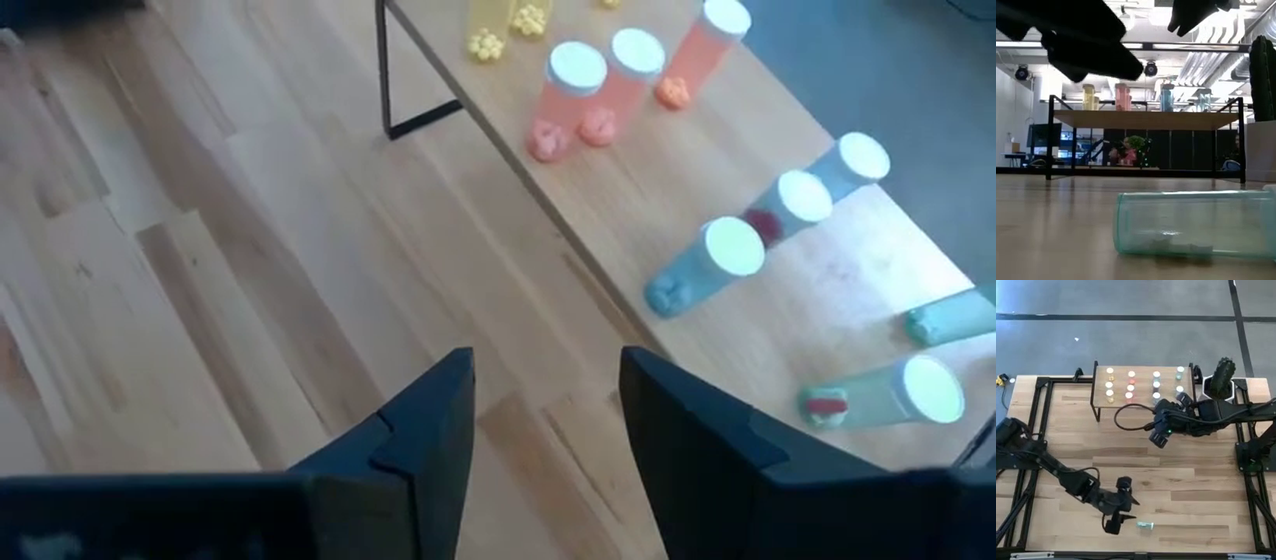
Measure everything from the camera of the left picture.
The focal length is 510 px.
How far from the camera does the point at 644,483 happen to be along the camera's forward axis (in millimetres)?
93

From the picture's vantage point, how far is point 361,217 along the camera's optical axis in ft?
1.318

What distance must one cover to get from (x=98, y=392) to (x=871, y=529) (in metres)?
0.409

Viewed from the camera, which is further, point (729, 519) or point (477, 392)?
point (477, 392)

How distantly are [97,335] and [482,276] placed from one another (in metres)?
0.266

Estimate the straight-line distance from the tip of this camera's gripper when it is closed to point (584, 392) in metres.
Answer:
0.288

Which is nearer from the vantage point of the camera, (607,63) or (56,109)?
(607,63)

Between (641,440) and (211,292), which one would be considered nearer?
(641,440)

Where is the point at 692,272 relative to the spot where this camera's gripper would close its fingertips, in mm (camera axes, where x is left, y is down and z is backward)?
(-69, -22, -108)

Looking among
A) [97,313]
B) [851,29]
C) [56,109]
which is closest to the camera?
[97,313]

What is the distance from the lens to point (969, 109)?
1970 millimetres

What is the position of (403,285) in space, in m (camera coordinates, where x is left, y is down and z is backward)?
(0.080, 0.004, -0.387)

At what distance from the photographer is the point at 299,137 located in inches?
16.39

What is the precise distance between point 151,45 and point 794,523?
1.788 ft

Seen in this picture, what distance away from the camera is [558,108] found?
0.237m

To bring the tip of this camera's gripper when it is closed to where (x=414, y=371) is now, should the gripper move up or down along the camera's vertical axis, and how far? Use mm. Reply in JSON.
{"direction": "down", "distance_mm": 48}

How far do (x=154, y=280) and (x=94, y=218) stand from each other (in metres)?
0.068

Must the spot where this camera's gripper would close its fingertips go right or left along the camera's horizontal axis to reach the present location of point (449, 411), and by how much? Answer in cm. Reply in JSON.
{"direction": "left", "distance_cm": 1.9}

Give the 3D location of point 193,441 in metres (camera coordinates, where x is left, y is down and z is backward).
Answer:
(0.203, 0.104, -0.322)

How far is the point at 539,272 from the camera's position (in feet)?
1.360

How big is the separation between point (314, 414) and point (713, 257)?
27.6cm

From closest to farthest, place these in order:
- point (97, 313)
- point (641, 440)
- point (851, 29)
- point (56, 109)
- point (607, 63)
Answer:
point (641, 440) → point (607, 63) → point (97, 313) → point (56, 109) → point (851, 29)

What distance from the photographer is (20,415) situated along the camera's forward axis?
1.014 ft

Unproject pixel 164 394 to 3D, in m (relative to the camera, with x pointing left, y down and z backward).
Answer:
(0.227, 0.075, -0.328)

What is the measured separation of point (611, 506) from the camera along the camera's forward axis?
1.175ft

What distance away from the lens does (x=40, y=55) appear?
1.310ft

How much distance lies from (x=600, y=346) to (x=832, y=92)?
1.996m
